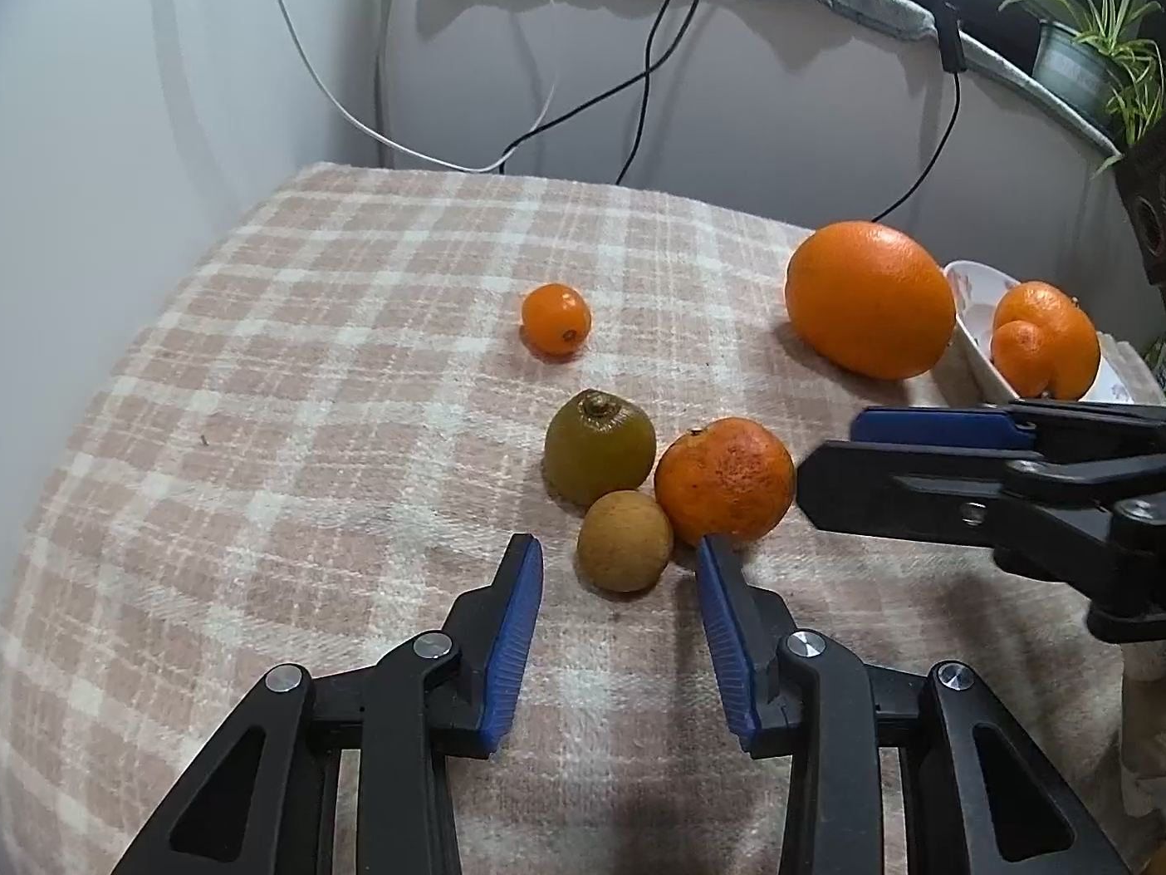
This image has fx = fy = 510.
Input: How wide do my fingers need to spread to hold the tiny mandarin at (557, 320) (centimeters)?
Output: 2.5 cm.
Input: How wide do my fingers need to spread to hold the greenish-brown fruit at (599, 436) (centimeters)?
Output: 3.0 cm.
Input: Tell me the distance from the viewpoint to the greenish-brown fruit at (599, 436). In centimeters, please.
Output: 13.3 cm.
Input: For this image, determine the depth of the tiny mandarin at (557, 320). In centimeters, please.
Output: 17.5 cm.
